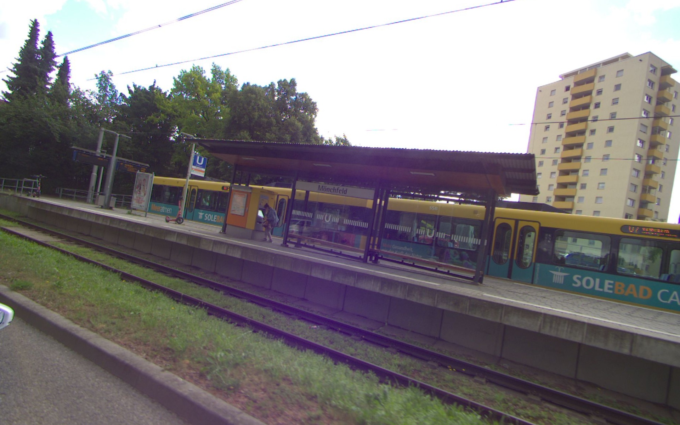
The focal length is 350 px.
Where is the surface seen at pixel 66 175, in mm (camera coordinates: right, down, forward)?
(-26962, -4391, 34263)

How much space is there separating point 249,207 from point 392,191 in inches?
223

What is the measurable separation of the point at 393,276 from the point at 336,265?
139cm

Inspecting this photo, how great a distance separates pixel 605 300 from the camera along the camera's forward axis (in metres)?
9.84

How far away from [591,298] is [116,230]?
56.0 feet

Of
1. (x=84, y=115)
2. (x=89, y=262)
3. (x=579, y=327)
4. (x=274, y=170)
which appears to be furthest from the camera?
(x=84, y=115)

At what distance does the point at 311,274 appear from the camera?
8.35 metres

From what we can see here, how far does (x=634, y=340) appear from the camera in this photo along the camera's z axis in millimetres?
5232

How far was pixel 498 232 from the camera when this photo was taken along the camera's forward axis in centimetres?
1460

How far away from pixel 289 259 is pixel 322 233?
7660 millimetres

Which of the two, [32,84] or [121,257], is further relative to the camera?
[32,84]

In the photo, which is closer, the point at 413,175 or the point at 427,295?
the point at 427,295

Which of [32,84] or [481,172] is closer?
[481,172]

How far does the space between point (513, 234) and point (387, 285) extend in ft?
23.3

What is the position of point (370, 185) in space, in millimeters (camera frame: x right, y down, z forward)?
(933, -1114, 11106)

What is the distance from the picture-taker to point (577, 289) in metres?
11.1

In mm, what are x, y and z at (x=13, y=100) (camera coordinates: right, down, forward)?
(-29095, -10387, 31034)

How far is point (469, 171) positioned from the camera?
835 centimetres

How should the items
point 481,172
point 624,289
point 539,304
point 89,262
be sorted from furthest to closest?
point 624,289 > point 89,262 > point 481,172 > point 539,304

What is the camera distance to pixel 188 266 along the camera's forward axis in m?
11.5

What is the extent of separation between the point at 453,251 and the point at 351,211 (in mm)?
4767

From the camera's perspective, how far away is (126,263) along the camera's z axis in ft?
34.8

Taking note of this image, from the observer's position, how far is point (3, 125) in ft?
99.9
